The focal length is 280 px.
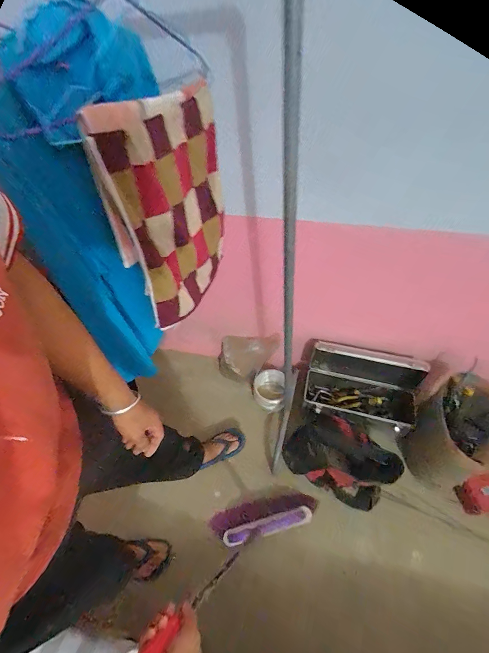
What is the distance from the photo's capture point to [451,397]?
1.05 meters

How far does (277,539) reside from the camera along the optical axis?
1.06 meters

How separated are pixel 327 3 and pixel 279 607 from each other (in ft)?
4.43

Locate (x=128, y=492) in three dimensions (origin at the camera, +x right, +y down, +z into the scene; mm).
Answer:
(-445, 635, 1088)

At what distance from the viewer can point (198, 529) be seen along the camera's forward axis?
103.8 centimetres

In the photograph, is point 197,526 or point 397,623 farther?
point 197,526

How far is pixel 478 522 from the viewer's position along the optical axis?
996 mm

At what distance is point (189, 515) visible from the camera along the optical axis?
1064mm

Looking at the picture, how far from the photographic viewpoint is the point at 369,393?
1196mm

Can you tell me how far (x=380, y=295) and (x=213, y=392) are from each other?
2.678 ft

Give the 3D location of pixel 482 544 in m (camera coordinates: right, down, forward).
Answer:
(0.803, 0.734, 0.956)

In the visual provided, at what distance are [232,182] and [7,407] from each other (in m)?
0.72

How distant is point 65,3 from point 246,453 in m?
1.29

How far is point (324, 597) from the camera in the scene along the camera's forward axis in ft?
2.98

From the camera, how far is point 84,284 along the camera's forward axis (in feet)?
1.74

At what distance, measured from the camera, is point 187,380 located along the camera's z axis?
1.34m

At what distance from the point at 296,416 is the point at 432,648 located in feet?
2.33

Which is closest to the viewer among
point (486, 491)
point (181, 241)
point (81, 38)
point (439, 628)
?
point (81, 38)

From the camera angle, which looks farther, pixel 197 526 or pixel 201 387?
pixel 201 387

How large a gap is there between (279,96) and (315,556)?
1295mm

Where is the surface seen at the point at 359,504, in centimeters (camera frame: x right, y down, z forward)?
(41.3, 63.7, 101.7)

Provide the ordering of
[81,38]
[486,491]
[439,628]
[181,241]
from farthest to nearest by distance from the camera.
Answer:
[486,491] > [439,628] > [181,241] > [81,38]

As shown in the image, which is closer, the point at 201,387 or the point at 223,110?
the point at 223,110
